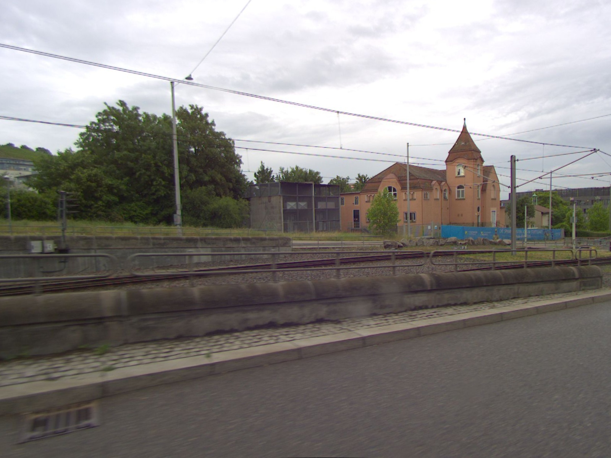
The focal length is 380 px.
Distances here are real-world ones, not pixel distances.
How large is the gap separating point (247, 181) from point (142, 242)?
43202mm

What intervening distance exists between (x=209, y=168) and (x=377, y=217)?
21.3 m

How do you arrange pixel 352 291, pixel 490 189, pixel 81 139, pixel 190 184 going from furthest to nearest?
pixel 490 189
pixel 81 139
pixel 190 184
pixel 352 291

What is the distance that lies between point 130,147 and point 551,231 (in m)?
67.9

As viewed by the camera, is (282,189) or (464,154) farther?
(464,154)

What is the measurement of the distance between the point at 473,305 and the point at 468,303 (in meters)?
0.12

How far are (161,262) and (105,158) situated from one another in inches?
1092

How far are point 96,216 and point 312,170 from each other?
3657 centimetres

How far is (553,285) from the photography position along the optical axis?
8427 millimetres

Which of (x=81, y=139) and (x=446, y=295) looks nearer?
(x=446, y=295)

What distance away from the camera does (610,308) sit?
283 inches

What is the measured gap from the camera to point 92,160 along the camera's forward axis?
146ft

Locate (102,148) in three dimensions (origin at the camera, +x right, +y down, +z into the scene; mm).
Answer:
(-22171, -8476, 42591)

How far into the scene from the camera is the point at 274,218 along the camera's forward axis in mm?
50160

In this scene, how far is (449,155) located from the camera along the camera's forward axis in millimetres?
65073

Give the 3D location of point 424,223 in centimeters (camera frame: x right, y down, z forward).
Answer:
(1881, -91, 5820)

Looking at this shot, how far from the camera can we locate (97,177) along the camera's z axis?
130 feet

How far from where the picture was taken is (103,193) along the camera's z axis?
38726mm

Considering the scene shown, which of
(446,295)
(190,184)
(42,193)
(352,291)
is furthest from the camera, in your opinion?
(190,184)

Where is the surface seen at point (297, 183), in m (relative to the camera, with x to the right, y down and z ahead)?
(-1.13, -6.46, 55.46)

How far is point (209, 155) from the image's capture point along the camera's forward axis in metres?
46.2

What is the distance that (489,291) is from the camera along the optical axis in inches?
289

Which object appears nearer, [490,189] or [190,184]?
[190,184]
